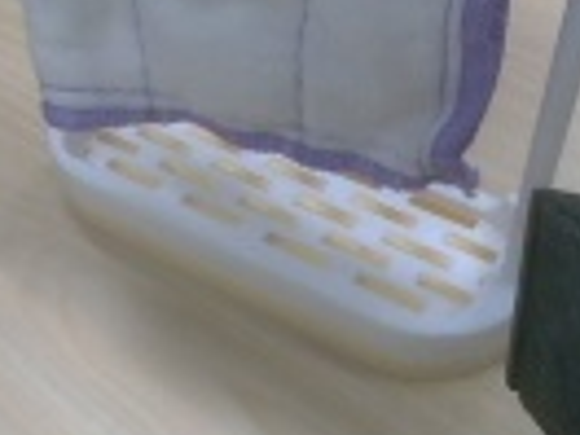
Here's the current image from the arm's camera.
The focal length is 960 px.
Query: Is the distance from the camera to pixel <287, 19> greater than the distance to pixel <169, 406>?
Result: No.
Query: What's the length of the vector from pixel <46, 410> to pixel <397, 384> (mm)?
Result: About 103 mm.
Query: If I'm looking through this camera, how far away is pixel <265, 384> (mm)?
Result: About 285 mm.
